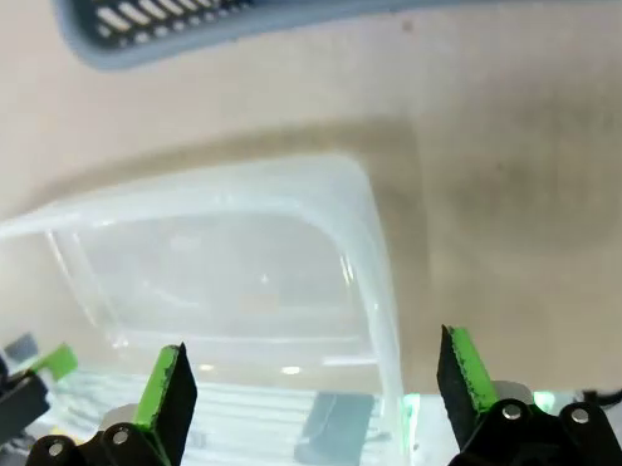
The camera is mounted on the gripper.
(1) Estimate depth: the spot at (342, 162). Give it in centimeters. Just the number.
Solution: 25.7
(2) depth of the spot at (494, 343)
Give it in centimeters. Just the number.
Solution: 28.9
(3) How far into the scene is the spot at (298, 152), counting from the camera in centimeters? Just the number.
Solution: 26.3
(4) depth from camera for the spot at (79, 225)
Give it in centimeters. Just the number.
Solution: 34.5
(5) what is distance of the spot at (514, 278) to the camera
Give it in centimeters. Just the number.
Solution: 26.2
(6) From this vantage point, how far off is the spot at (469, 322) in centimeters? Just the number.
Solution: 28.7
